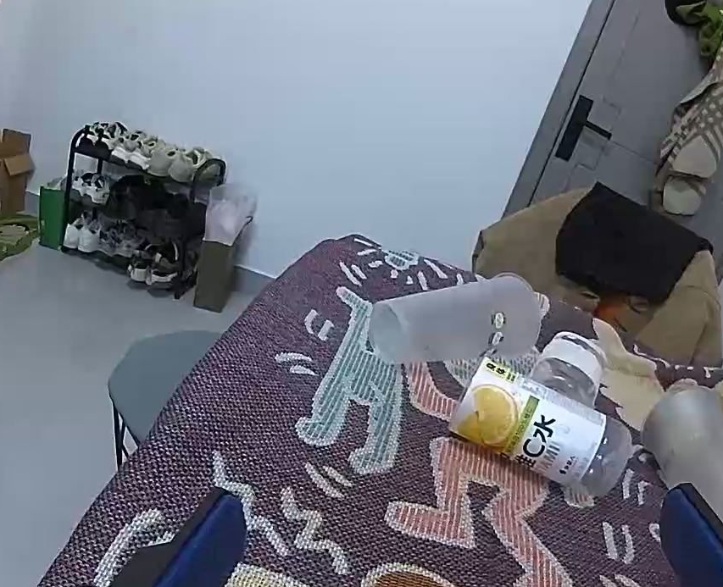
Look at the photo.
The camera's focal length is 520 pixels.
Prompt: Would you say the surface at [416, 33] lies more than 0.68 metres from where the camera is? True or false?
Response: true

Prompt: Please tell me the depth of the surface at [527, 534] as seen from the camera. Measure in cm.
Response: Maybe 31 centimetres.

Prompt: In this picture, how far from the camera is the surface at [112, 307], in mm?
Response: Around 1781 millimetres.

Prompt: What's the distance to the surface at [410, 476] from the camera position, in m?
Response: It's about 0.33 metres away.

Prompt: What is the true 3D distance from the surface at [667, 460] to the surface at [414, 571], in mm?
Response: 268 millimetres

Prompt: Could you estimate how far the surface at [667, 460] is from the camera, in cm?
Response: 38 centimetres.

